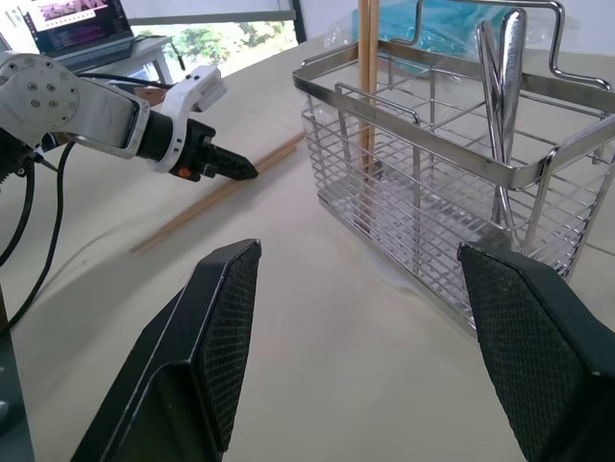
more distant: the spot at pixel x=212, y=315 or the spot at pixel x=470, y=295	The spot at pixel x=470, y=295
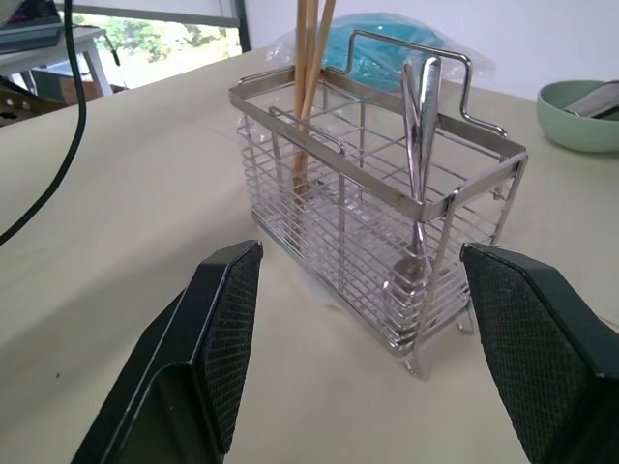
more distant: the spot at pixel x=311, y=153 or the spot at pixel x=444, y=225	The spot at pixel x=311, y=153
